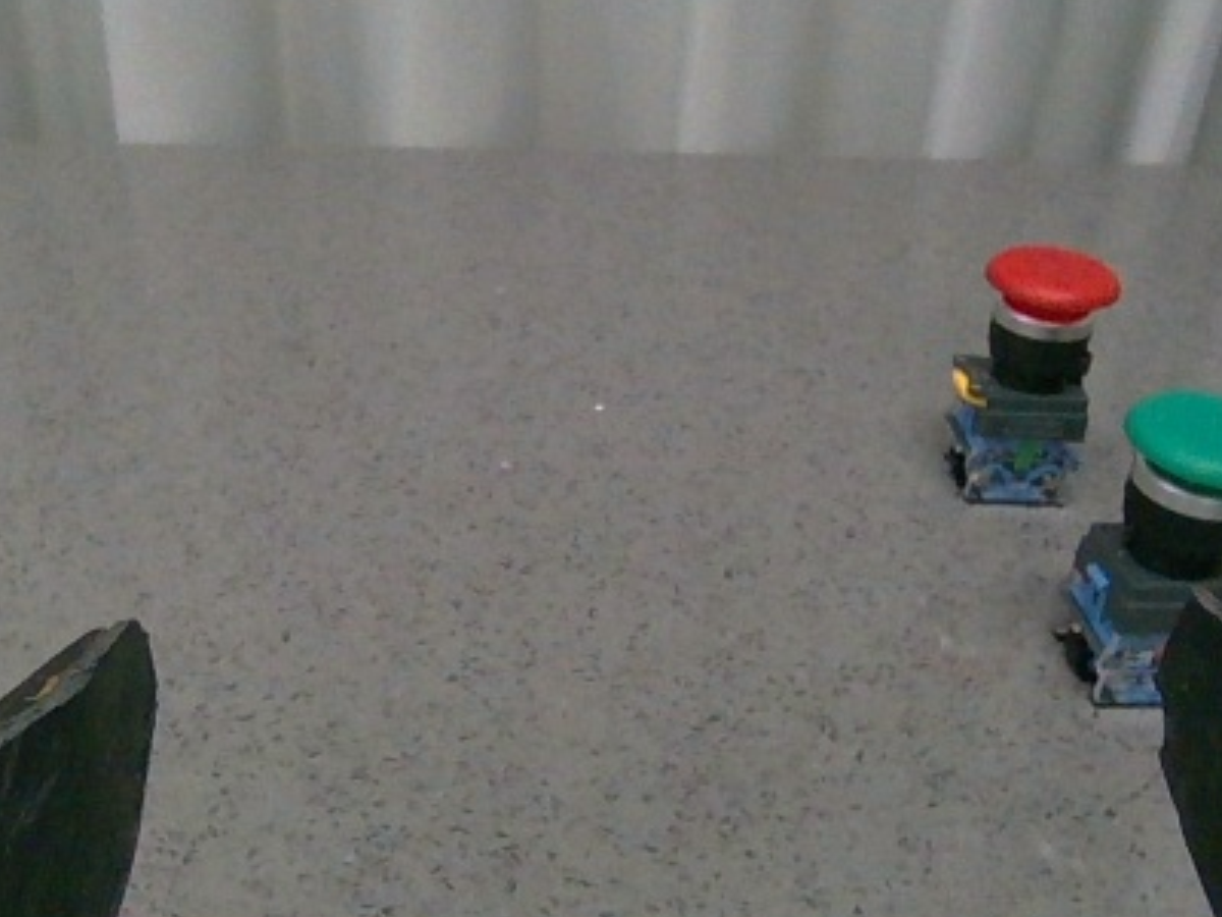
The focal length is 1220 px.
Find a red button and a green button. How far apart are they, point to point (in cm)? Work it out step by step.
Red button: pixel (1058, 285), depth ≈ 35.0 cm
Green button: pixel (1202, 438), depth ≈ 27.9 cm
Gap in the image plane ≈ 4.2 cm
Depth gap = 35.0 − 27.9 = 7.1 cm
Total distance = √(gap in the image plane² + depth gap²) = √(4.2² + 7.1²) = 8.2 cm
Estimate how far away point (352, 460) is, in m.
0.404
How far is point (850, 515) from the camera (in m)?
0.379
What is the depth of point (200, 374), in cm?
45.3
